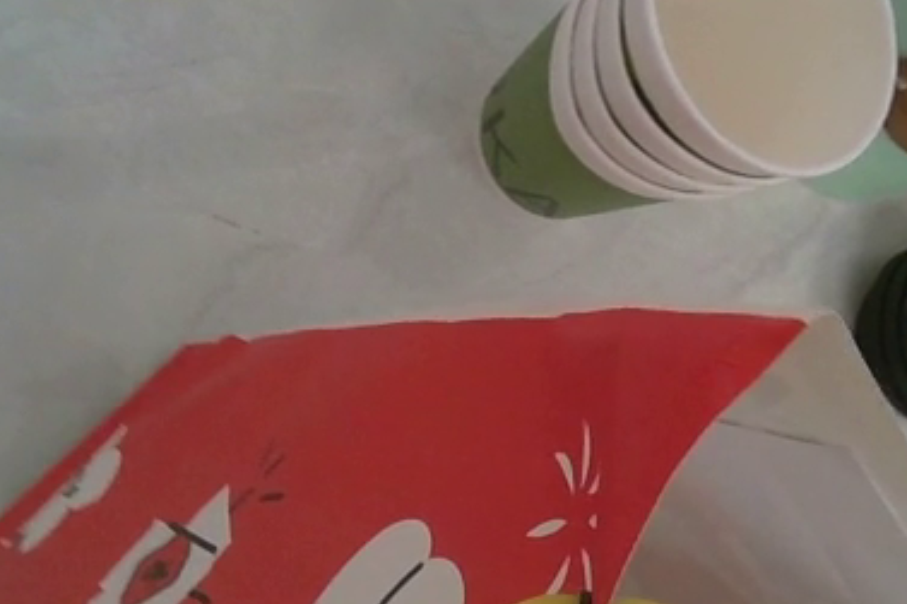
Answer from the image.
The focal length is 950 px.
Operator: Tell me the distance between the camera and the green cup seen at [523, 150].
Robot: 33.2 centimeters.
